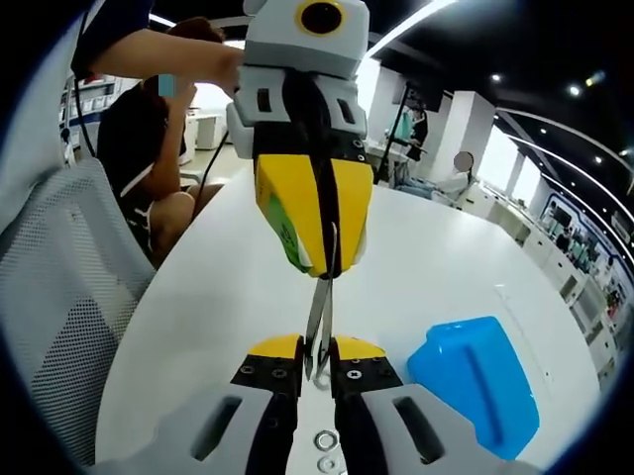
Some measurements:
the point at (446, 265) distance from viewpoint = 33.7 centimeters
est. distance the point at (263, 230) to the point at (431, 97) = 177.1 centimeters
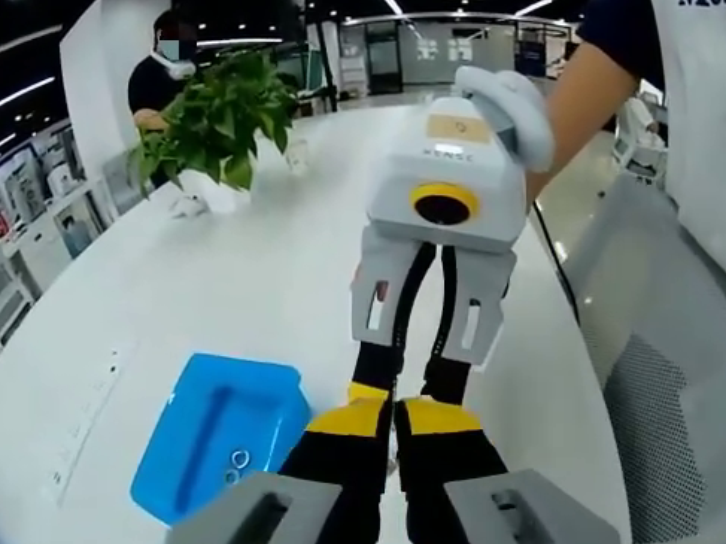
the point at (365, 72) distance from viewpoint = 556.7 centimeters
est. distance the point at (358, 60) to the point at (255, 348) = 674.2 centimeters
